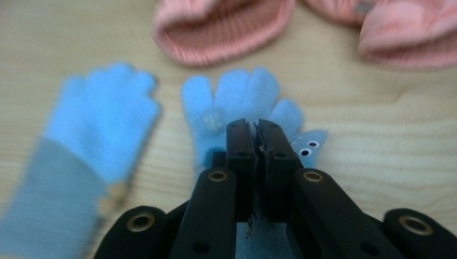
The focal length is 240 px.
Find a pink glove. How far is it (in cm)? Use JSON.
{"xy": [208, 30], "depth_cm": 15.9}
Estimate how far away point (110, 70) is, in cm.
17.8
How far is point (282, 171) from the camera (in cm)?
7.2
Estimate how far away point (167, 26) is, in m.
0.149
